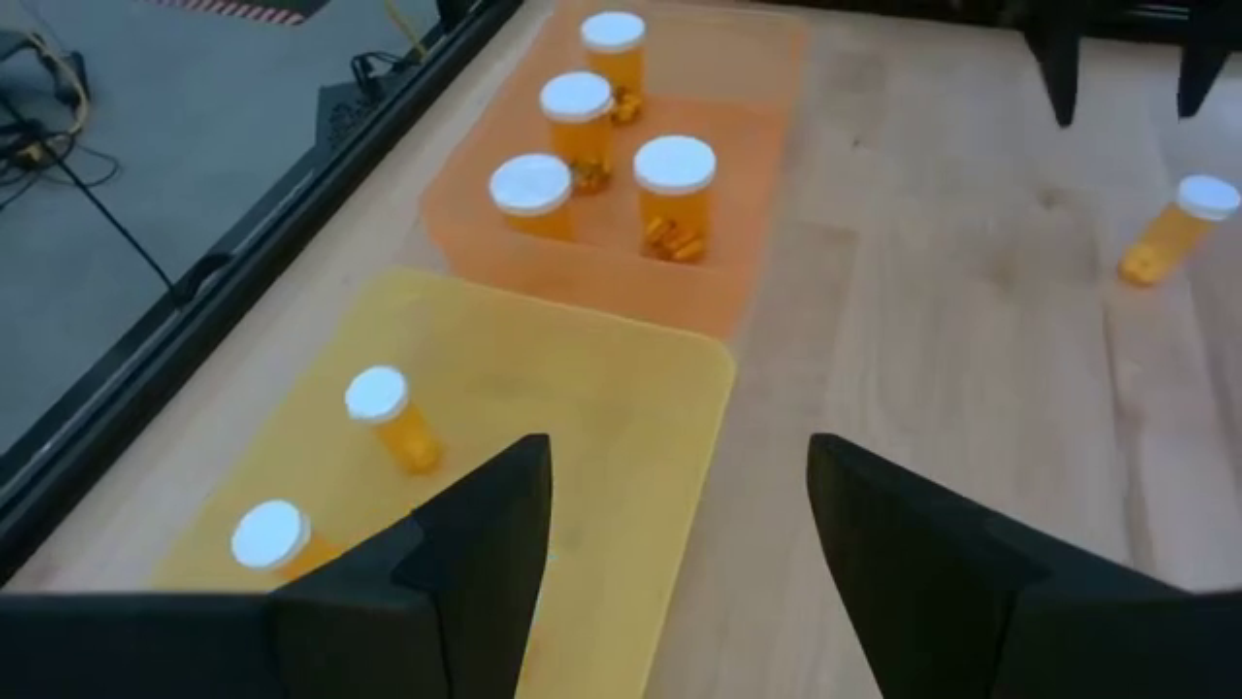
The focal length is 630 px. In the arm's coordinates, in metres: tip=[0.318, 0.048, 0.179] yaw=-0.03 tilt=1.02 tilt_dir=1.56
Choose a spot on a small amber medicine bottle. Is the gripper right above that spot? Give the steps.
Small amber medicine bottle: at (1206, 204)
Going straight down, the gripper lands at: (670, 686)
Gap right in the image ≈ 0.279 m
Gap up in the image ≈ 0.200 m
Image right, in the arm's axes = (cos(yaw), sin(yaw)) = (cos(-0.03), sin(-0.03)) = (1.000, -0.030)
Image up, in the arm's axes = (-sin(yaw), cos(yaw)) = (0.030, 1.000)
Move = gap right × image right + gap up × image up = 0.279 × (1.000, -0.030) + 0.200 × (0.030, 1.000) = (0.285, 0.192) m
Target = tip + move = (0.318, 0.048) + (0.285, 0.192) = (0.603, 0.240) m
Length of the move = √(0.285² + 0.192²) = 0.344 m
Lined up (within 0.02 m)? 0.344 ≥ 0.02, so no
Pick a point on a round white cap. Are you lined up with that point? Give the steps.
Round white cap: at (674, 158)
Going straight down, the gripper lands at: (670, 686)
Gap right in the image ≈ 0.013 m
Gap up in the image ≈ 0.248 m
Image right, in the arm's axes = (cos(yaw), sin(yaw)) = (cos(-0.03), sin(-0.03)) = (1.000, -0.030)
Image up, in the arm's axes = (-sin(yaw), cos(yaw)) = (0.030, 1.000)
Move = gap right × image right + gap up × image up = 0.013 × (1.000, -0.030) + 0.248 × (0.030, 1.000) = (0.020, 0.248) m
Target = tip + move = (0.318, 0.048) + (0.020, 0.248) = (0.338, 0.296) m
Length of the move = √(0.020² + 0.248²) = 0.249 m
Lined up (within 0.02 m)? 0.249 ≥ 0.02, so no
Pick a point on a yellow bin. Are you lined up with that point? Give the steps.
Yellow bin: at (524, 366)
Going straight down, the gripper lands at: (670, 686)
Gap right in the image ≈ -0.073 m
Gap up in the image ≈ 0.156 m
Image right, in the arm's axes = (cos(yaw), sin(yaw)) = (cos(-0.03), sin(-0.03)) = (1.000, -0.030)
Image up, in the arm's axes = (-sin(yaw), cos(yaw)) = (0.030, 1.000)
Move = gap right × image right + gap up × image up = -0.073 × (1.000, -0.030) + 0.156 × (0.030, 1.000) = (-0.068, 0.158) m
Target = tip + move = (0.318, 0.048) + (-0.068, 0.158) = (0.250, 0.206) m
Length of the move = √((-0.068)² + 0.158²) = 0.172 m
Lined up (within 0.02 m)? 0.172 ≥ 0.02, so no
